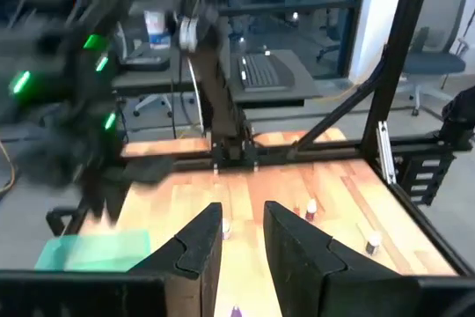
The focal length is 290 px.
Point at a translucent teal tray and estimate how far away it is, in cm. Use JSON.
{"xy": [106, 252], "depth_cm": 54.8}
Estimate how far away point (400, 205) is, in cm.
62.8
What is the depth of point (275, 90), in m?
1.03
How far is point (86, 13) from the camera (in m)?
0.25
